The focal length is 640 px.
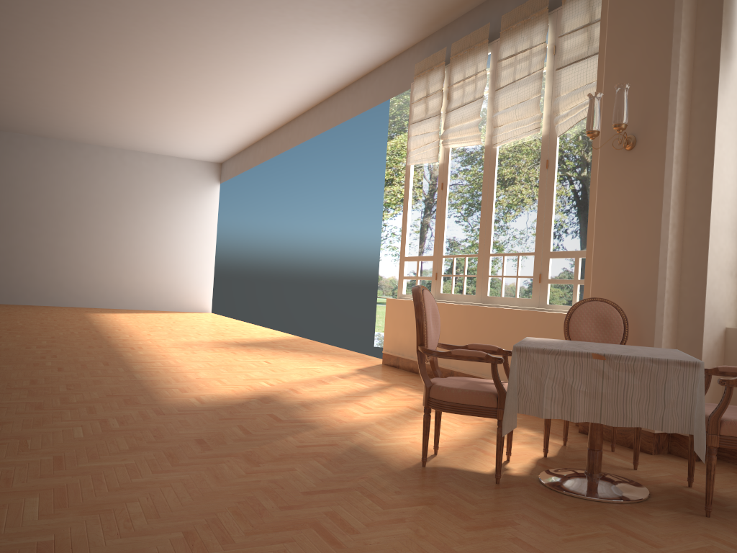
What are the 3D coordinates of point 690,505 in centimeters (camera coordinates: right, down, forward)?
(147, 101, 292)

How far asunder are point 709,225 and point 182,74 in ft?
27.1

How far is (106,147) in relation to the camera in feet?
51.8

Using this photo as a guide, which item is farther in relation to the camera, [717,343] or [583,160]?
[583,160]

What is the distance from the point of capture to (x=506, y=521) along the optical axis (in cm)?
254

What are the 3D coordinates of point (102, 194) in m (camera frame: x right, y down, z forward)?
(-6.57, -2.23, 15.76)

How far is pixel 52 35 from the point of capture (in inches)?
336

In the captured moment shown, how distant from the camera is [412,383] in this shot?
20.5 feet

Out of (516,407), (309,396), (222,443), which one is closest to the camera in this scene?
(516,407)

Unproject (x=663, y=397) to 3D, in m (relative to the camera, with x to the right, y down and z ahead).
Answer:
(1.24, 0.48, 2.68)

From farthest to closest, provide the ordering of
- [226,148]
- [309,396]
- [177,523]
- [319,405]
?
[226,148], [309,396], [319,405], [177,523]

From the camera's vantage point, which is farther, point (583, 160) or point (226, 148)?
point (226, 148)

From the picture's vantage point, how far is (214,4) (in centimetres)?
724

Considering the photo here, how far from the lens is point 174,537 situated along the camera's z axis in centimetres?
218

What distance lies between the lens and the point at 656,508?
2.83 metres

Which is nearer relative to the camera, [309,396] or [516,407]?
[516,407]

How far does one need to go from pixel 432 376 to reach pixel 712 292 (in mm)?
3353

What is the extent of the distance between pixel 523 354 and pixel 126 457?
195 cm

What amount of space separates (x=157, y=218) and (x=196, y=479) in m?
14.5

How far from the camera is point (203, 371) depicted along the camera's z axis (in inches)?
242

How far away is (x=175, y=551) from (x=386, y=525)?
781 mm

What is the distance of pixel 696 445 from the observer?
2.62 m

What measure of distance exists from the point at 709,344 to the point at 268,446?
8.68ft
